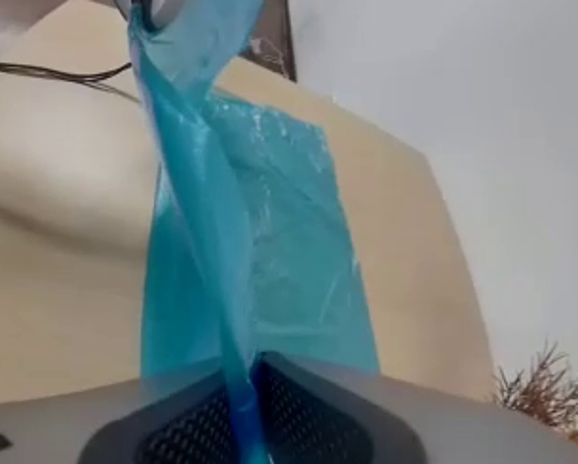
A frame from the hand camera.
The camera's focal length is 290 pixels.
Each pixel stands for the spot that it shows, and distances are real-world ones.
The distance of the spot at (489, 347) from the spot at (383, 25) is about 138.3 cm.
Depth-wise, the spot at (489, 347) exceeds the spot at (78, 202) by 29.8 cm.
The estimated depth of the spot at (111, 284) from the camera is 24.4 cm.
